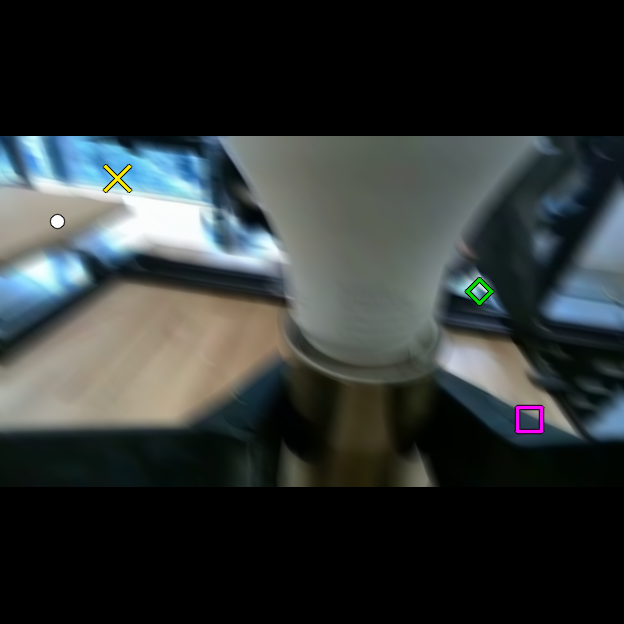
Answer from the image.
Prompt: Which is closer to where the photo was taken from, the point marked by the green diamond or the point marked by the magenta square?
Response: point marked by the magenta square

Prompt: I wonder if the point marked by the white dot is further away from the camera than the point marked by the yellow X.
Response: No

